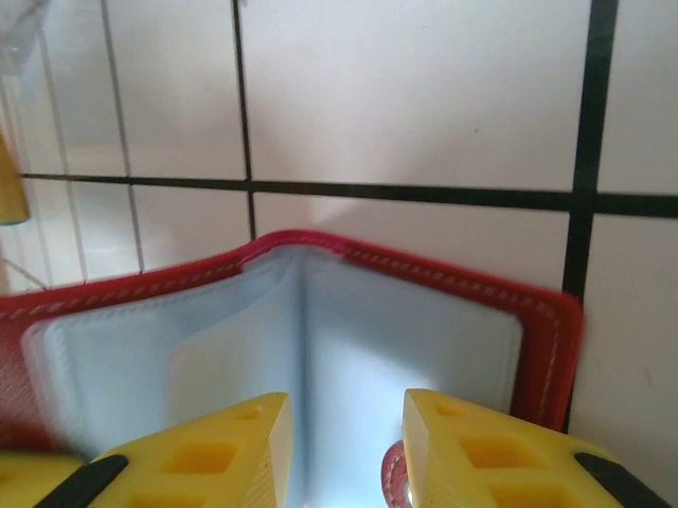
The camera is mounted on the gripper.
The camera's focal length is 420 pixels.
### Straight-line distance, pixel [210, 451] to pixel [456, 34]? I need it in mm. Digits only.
91

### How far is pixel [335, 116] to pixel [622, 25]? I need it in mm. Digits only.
63

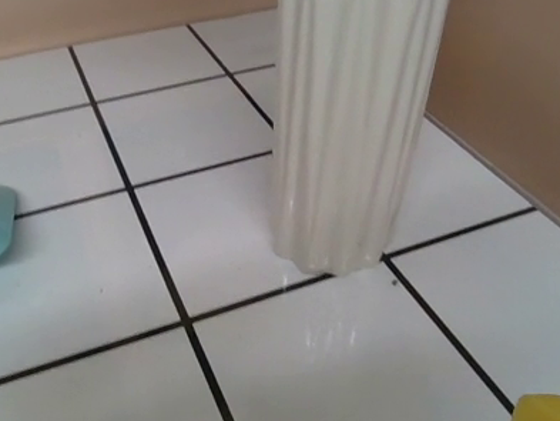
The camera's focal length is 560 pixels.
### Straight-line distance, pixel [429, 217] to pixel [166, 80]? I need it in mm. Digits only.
211

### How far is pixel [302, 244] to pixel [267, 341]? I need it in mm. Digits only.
49

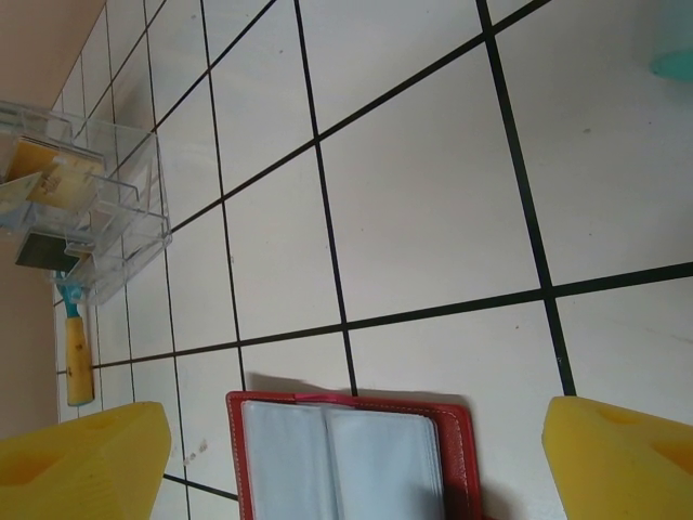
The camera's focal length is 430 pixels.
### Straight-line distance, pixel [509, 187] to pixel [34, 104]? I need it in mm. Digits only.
823

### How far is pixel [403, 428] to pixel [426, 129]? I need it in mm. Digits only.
126

